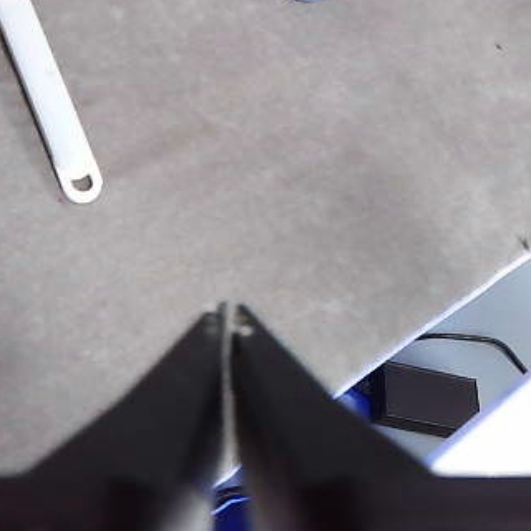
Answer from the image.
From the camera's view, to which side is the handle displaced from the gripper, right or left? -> left
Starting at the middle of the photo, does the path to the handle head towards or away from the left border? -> towards
